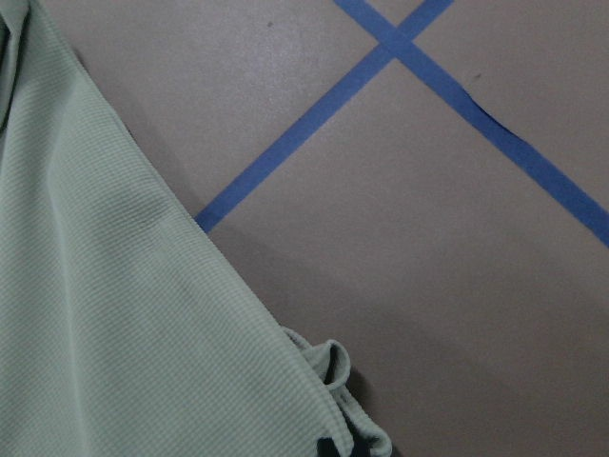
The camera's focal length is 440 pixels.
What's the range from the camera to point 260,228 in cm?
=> It's about 20.0 centimetres away.
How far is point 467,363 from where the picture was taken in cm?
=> About 17.3 centimetres from the camera.
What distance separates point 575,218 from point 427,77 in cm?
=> Around 8.5 centimetres.
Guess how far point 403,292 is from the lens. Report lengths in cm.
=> Close to 18.2 centimetres.
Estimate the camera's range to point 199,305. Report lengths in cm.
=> Looks like 18.1 centimetres.
